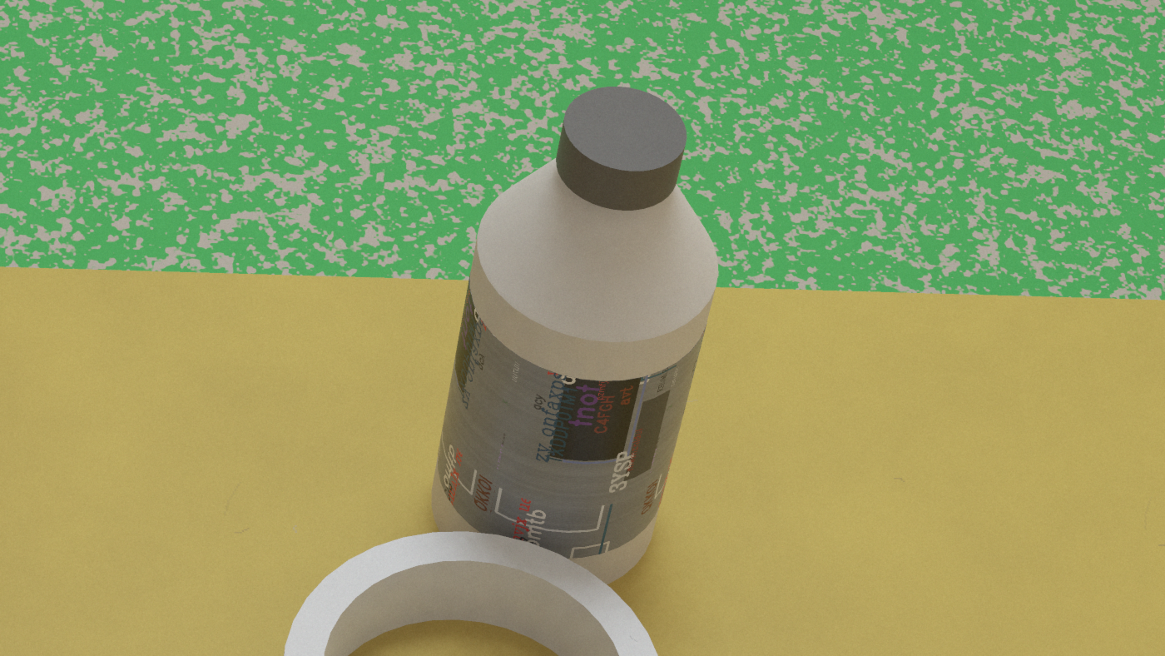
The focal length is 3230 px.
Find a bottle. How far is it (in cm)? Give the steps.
Position in the image: (579, 341)
Edges: (466, 296), (697, 356)
Size in the image = √((697 - 466)² + (356 - 296)²) = 239 px
Physical size ≈ 6.0 cm
Depth = focal length · physical size / size in the image = 3230 · 6.0 / 239 = 81.1 cm
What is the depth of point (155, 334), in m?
0.898
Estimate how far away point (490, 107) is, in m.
2.232
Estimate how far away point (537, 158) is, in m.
2.204
